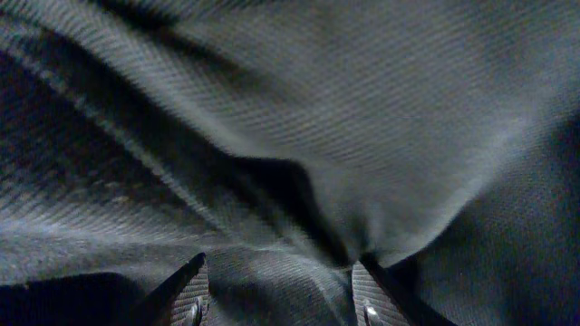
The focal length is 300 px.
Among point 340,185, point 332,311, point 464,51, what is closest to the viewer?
point 464,51

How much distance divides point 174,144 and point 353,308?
0.284 ft

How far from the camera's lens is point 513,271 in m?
0.09

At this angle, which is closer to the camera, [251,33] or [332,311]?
[251,33]

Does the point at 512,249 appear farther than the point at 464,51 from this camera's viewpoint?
Yes

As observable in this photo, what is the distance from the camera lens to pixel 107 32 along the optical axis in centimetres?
6.4

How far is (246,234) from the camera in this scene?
0.09 metres

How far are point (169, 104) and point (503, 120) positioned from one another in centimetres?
8.3

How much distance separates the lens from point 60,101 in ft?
0.24

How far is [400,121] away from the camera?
2.75 inches

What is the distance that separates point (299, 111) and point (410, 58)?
0.03m

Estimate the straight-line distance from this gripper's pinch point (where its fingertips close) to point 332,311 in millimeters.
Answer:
32

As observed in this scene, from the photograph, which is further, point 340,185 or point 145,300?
point 340,185

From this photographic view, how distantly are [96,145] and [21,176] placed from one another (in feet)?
0.06

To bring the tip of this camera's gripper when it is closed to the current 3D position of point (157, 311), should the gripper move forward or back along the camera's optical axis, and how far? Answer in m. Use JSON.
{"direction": "back", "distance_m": 0.036}

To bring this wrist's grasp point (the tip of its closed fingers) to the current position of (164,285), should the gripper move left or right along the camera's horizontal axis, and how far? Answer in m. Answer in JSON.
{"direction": "left", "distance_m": 0.029}

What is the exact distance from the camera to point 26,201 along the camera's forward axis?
7.4cm

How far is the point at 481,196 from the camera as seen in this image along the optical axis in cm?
8.9

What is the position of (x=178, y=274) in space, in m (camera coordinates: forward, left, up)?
(0.076, 0.028, -0.029)

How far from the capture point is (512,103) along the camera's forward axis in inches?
2.74

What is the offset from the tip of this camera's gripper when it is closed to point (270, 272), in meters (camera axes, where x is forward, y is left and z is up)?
(0.014, 0.006, -0.006)

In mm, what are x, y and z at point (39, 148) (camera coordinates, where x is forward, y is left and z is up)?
(72, 62, 3)

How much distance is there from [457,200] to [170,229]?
0.09 m

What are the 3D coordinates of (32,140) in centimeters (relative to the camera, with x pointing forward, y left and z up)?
(7.2, 6.3, 0.5)

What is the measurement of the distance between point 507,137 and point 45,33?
117mm

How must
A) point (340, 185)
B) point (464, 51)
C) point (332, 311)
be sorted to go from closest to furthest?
1. point (464, 51)
2. point (340, 185)
3. point (332, 311)

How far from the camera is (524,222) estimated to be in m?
0.09
